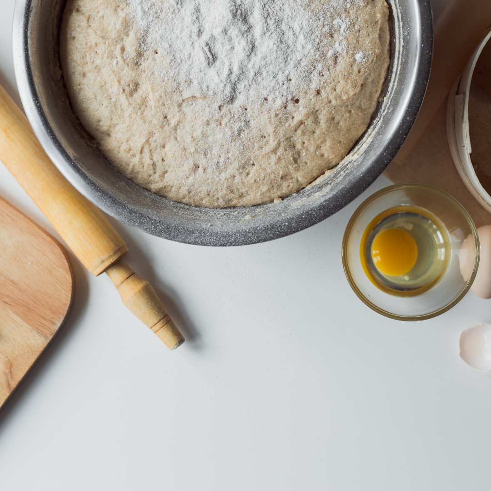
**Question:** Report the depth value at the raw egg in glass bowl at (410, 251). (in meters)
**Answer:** about 0.486 m

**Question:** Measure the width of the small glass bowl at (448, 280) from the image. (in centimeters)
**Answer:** about 10.6 cm

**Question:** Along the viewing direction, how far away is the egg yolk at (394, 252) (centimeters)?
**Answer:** about 48.4 cm

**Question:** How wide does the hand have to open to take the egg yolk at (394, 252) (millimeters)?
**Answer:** about 36 mm

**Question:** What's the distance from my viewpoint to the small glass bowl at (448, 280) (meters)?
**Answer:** about 0.470 m

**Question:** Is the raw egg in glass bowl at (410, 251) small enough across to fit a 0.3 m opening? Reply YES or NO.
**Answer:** YES

